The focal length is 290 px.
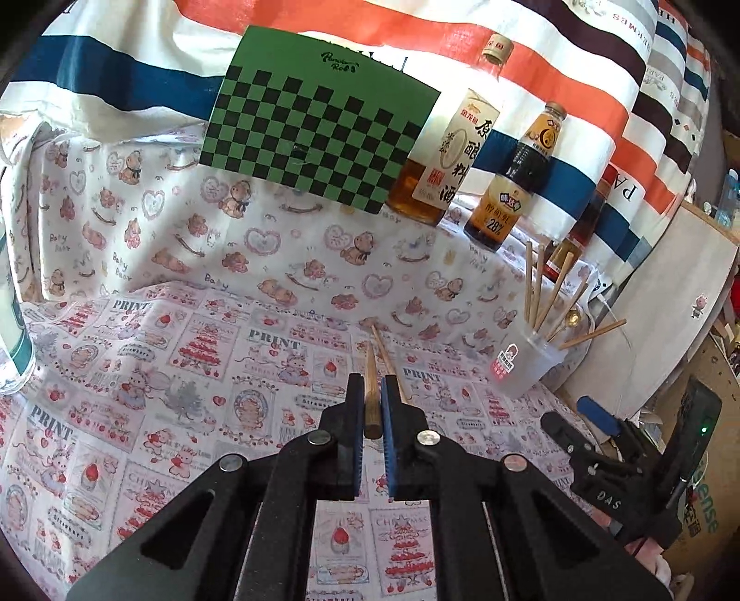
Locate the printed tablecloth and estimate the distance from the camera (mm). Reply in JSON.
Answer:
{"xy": [185, 370], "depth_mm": 196}

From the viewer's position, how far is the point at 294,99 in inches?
6.73

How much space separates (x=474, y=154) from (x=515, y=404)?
0.33 metres

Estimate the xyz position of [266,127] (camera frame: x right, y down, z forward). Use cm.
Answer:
(-8.1, -14.4, 18.3)

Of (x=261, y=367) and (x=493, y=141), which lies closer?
(x=261, y=367)

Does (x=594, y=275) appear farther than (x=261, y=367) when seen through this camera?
Yes

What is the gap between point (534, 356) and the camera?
12.53 inches

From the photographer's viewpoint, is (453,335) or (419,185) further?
(453,335)

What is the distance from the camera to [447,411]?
0.29 m

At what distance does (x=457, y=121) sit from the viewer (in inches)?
8.91

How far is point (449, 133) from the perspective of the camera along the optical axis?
0.23m

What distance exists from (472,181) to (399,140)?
0.19m

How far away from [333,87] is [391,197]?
0.460ft

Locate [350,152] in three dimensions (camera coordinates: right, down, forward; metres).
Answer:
(-0.014, -0.128, 0.209)

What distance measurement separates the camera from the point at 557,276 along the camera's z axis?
411 millimetres

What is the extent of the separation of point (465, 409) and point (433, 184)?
25.4 cm

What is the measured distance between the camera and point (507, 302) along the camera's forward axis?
14.79 inches

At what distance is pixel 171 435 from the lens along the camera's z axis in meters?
0.15
